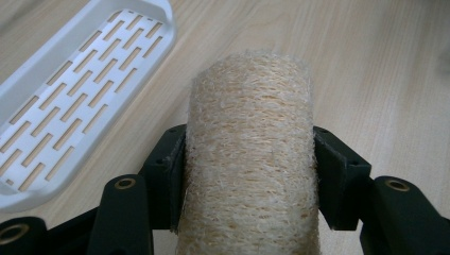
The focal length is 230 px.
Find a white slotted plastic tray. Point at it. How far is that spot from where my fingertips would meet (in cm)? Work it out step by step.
Where the fingertips would meet: at (244, 142), depth ≈ 11.4 cm
White slotted plastic tray: at (68, 92), depth ≈ 15.1 cm
Ahead = object depth − fingertip depth = 15.1 − 11.4 = 3.7 cm
Right of the fingertips ≈ -11.3 cm
Down from the fingertips ≈ -3.0 cm
Total distance = √(ahead² + right² + down²) = √(3.7² + (-11.3)² + (-3.0)²) = 12.3 cm
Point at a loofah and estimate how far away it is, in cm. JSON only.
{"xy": [248, 215], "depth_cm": 5.4}
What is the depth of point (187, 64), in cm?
16.2
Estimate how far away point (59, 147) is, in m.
0.137
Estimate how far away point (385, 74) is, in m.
0.160
